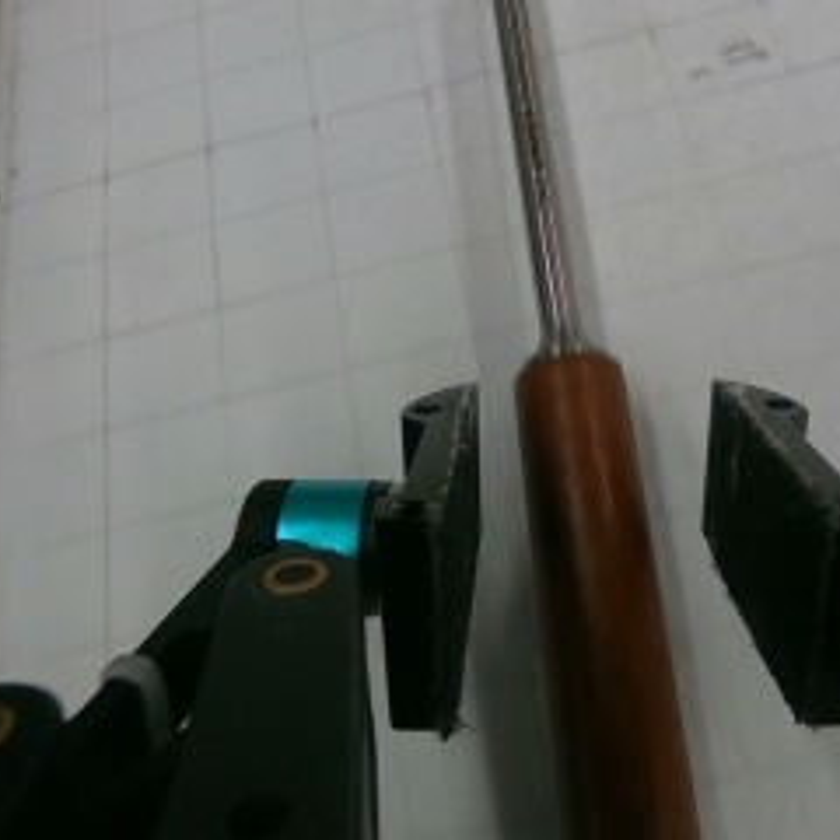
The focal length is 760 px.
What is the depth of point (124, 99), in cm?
17.0
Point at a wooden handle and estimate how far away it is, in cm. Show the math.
Location: (614, 691)
Edges: (539, 611), (657, 592)
Apparent span = √((657 - 539)² + (611 - 592)²) = 120 px
Real span ≈ 1.7 cm
Depth = focal length × real span / apparent span = 760 × 1.7 / 120 = 10.8 cm
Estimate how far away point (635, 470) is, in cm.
11.4
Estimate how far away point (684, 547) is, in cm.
12.1
